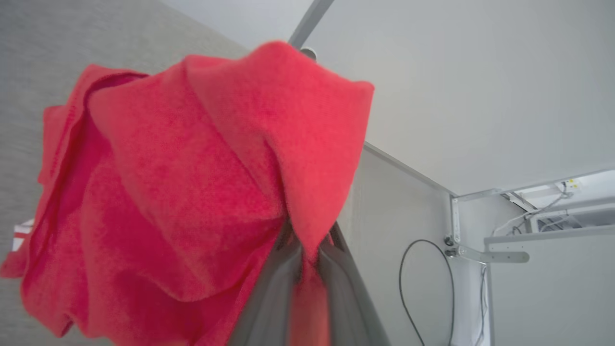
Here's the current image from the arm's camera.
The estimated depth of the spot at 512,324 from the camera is 25.4 inches.
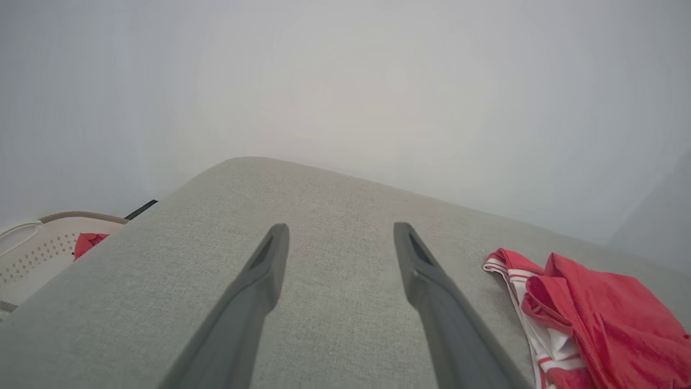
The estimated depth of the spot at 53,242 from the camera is 21.4 inches.
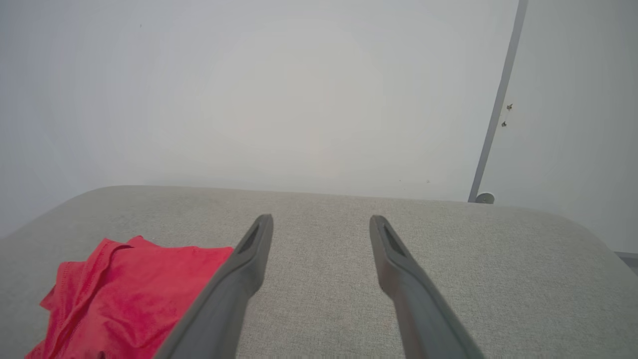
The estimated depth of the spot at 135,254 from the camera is 10.6 inches.
